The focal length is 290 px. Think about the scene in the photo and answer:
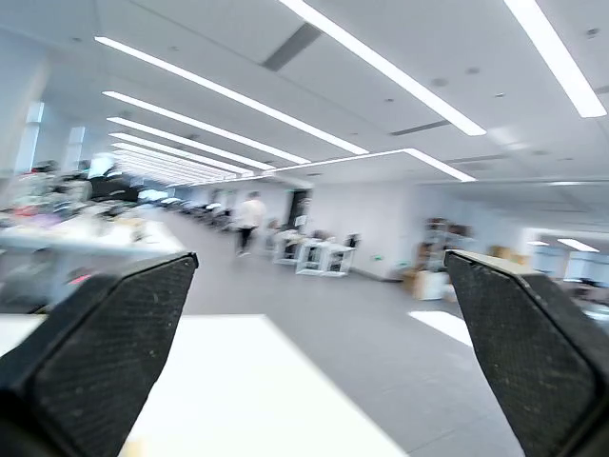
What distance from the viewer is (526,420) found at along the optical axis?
0.203 feet

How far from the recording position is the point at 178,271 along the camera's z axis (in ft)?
0.271

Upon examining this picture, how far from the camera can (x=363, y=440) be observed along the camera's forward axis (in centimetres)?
45.3

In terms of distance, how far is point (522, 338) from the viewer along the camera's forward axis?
0.063 metres

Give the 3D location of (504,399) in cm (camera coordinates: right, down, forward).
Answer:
(4.4, 3.7, 6.8)

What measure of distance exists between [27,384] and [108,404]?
24 mm

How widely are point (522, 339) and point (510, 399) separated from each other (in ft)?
0.051

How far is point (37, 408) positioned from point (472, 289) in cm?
9.5

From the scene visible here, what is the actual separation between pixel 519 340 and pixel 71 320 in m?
0.089

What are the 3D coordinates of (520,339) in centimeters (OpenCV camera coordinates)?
(4.4, 2.1, 6.3)

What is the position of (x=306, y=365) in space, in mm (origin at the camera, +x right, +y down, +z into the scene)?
(-23, 281, 660)

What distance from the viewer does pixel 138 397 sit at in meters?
0.074

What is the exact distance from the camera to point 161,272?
0.074 metres

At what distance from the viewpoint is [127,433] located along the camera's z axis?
0.072 m

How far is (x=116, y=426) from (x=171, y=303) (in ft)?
0.098

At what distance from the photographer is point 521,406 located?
0.063 metres

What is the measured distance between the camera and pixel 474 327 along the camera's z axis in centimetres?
8.0
